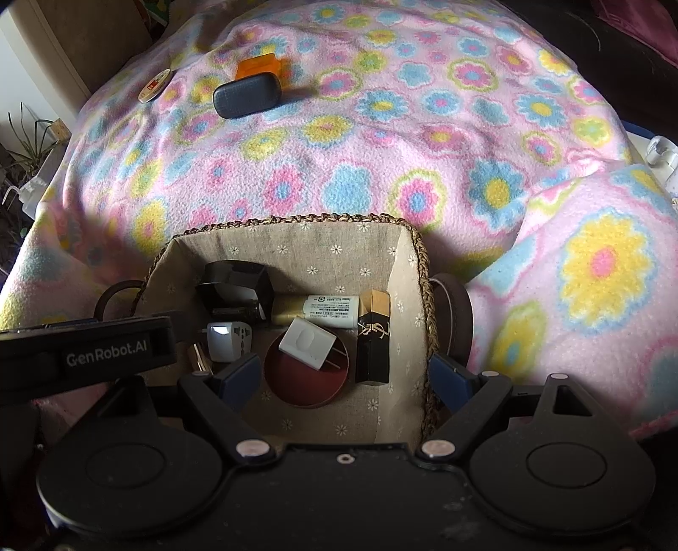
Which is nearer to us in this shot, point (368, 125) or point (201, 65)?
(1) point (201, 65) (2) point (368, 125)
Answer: (2)
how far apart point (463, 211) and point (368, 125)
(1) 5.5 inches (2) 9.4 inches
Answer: (1)
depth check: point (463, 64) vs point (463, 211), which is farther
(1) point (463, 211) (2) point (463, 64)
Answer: (2)
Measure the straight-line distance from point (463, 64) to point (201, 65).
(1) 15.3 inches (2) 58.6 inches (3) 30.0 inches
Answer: (1)
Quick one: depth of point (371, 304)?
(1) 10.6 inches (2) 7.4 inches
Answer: (1)
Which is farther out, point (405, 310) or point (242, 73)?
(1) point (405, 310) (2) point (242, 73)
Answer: (2)
